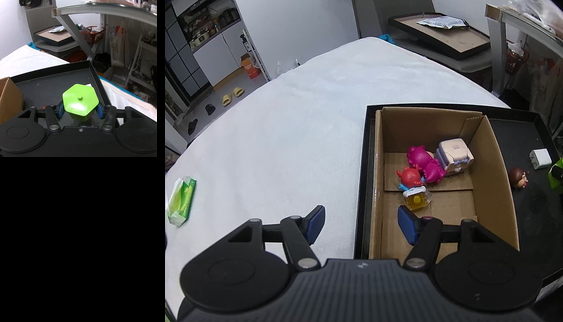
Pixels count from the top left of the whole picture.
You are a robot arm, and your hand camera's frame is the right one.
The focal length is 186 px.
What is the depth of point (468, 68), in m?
0.47
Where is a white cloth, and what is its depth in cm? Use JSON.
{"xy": [289, 139], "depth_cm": 37.0}
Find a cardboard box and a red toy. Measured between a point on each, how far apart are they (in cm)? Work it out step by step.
Cardboard box: pixel (488, 159), depth ≈ 19.8 cm
Red toy: pixel (410, 177), depth ≈ 23.7 cm
Offset in the image plane ≈ 10.3 cm
Depth offset = 23.7 - 19.8 = 3.9 cm
Total distance = sqrt(offset in the image plane^2 + depth offset^2) = sqrt(10.3^2 + 3.9^2) = 11.0 cm
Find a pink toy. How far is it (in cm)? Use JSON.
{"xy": [423, 162], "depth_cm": 24.5}
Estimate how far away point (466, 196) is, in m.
0.24
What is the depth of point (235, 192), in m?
0.32
